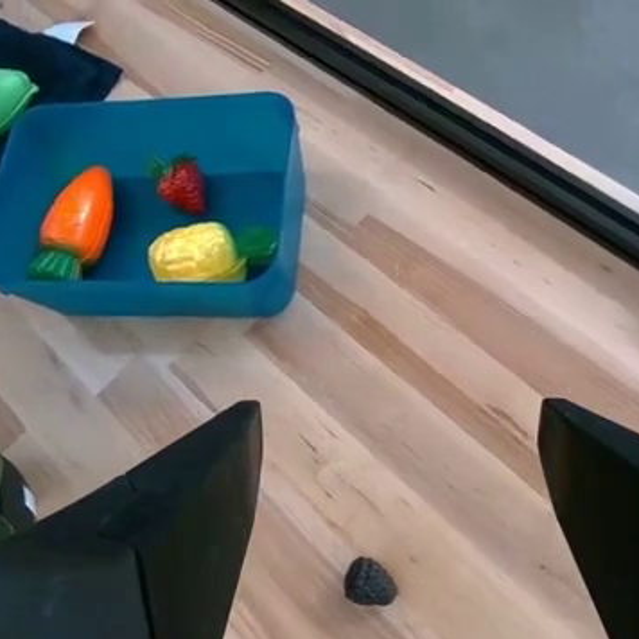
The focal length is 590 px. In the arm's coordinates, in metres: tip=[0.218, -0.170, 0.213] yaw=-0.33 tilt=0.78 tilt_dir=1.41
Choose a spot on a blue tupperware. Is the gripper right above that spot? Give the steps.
Blue tupperware: pixel (236, 128)
Spot straight below the gripper: (439, 520)
Error right in the image ≈ -0.116 m
Error up in the image ≈ 0.234 m
Image right, in the arm's axes = (cos(yaw), sin(yaw)) = (cos(-0.33), sin(-0.33)) = (0.946, -0.324)
Image up, in the arm's axes = (-sin(yaw), cos(yaw)) = (0.324, 0.946)
Move = error right * image right + error up * image up = -0.116 * (0.946, -0.324) + 0.234 * (0.324, 0.946) = (-0.034, 0.259) m
Goal = tip + move = (0.218, -0.170) + (-0.034, 0.259) = (0.184, 0.089) m
Length of the move = sqrt((-0.034)^2 + 0.259^2) = 0.261 m
Lined up (within 0.02 m)? 0.261 >= 0.02, so no
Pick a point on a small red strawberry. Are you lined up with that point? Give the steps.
Small red strawberry: pixel (180, 178)
Spot straight below the gripper: (439, 520)
Error right in the image ≈ -0.156 m
Error up in the image ≈ 0.209 m
Image right, in the arm's axes = (cos(yaw), sin(yaw)) = (cos(-0.33), sin(-0.33)) = (0.946, -0.324)
Image up, in the arm's axes = (-sin(yaw), cos(yaw)) = (0.324, 0.946)
Move = error right * image right + error up * image up = -0.156 * (0.946, -0.324) + 0.209 * (0.324, 0.946) = (-0.080, 0.248) m
Goal = tip + move = (0.218, -0.170) + (-0.080, 0.248) = (0.138, 0.078) m
Length of the move = sqrt((-0.080)^2 + 0.248^2) = 0.261 m
Lined up (within 0.02 m)? 0.261 >= 0.02, so no
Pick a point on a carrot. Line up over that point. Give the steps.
Carrot: pixel (79, 216)
Spot straight below the gripper: (439, 520)
Error right in the image ≈ -0.220 m
Error up in the image ≈ 0.183 m
Image right, in the arm's axes = (cos(yaw), sin(yaw)) = (cos(-0.33), sin(-0.33)) = (0.946, -0.324)
Image up, in the arm's axes = (-sin(yaw), cos(yaw)) = (0.324, 0.946)
Move = error right * image right + error up * image up = -0.220 * (0.946, -0.324) + 0.183 * (0.324, 0.946) = (-0.149, 0.244) m
Goal = tip + move = (0.218, -0.170) + (-0.149, 0.244) = (0.069, 0.074) m
Length of the move = sqrt((-0.149)^2 + 0.244^2) = 0.286 m
Lined up before the move (within 0.02 m)? 0.286 >= 0.02, so no
